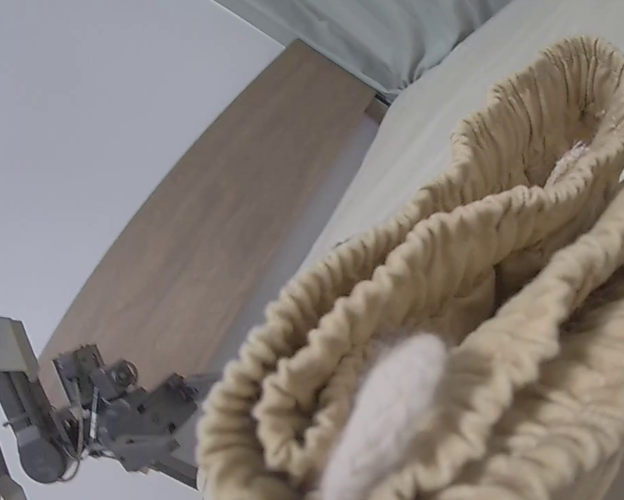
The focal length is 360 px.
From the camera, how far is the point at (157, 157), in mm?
Roughly 1063 mm.

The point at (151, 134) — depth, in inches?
Roughly 42.3 in.

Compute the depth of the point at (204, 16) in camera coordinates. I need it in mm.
Roughly 1256 mm.

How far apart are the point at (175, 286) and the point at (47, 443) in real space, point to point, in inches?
Roughly 25.6 in.

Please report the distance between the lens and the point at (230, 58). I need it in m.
Roughly 1.245 m.

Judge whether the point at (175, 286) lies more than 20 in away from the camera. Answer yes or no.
Yes.

